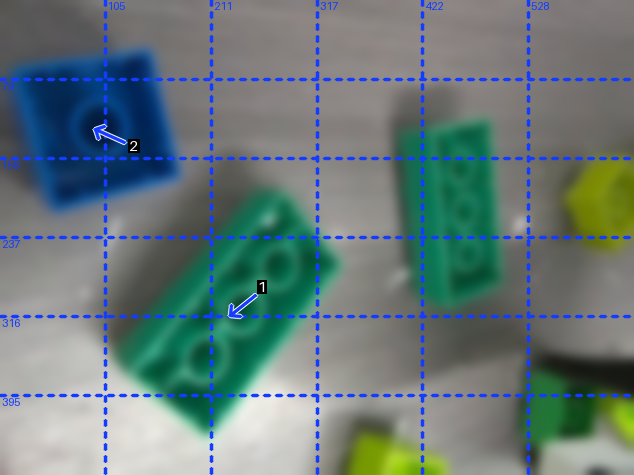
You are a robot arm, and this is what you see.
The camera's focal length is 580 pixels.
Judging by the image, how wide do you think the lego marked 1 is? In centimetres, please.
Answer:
Approx. 3.5 centimetres
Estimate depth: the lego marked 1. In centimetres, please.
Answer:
Approx. 17.1 centimetres
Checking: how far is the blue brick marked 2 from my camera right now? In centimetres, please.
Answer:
Approx. 14.2 centimetres
